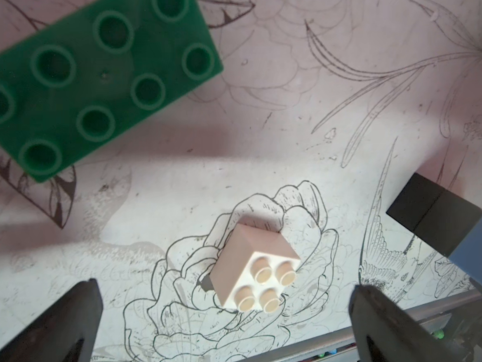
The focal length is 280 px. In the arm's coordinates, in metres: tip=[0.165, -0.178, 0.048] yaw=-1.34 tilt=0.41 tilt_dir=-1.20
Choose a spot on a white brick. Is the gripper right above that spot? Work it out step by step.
White brick: at (254, 268)
Spot straight below the gripper: (194, 224)
Error right in the image ≈ 0.021 m
Error up in the image ≈ -0.014 m
Image right, in the arm's axes = (cos(yaw), sin(yaw)) = (cos(-1.34), sin(-1.34)) = (0.229, -0.973)
Image up, in the arm's axes = (-sin(yaw), cos(yaw)) = (0.973, 0.229)
Move = error right · image right + error up · image up = 0.021 · (0.229, -0.973) + (-0.014) · (0.973, 0.229) = (-0.009, -0.024) m
Goal = tip + move = (0.165, -0.178) + (-0.009, -0.024) = (0.156, -0.202) m
Distance to move = √((-0.009)² + (-0.024)²) = 0.026 m
Lined up (within 0.02 m)? 0.026 ≥ 0.02, so no
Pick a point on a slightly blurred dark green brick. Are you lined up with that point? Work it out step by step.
Slightly blurred dark green brick: at (84, 71)
Spot straight below the gripper: (194, 224)
Error right in the image ≈ -0.031 m
Error up in the image ≈ 0.072 m
Image right, in the arm's axes = (cos(yaw), sin(yaw)) = (cos(-1.34), sin(-1.34)) = (0.229, -0.973)
Image up, in the arm's axes = (-sin(yaw), cos(yaw)) = (0.973, 0.229)
Move = error right · image right + error up · image up = -0.031 · (0.229, -0.973) + 0.072 · (0.973, 0.229) = (0.063, 0.047) m
Goal = tip + move = (0.165, -0.178) + (0.063, 0.047) = (0.228, -0.131) m
Distance to move = √(0.063² + 0.047²) = 0.079 m
Lined up (within 0.02 m)? 0.079 ≥ 0.02, so no
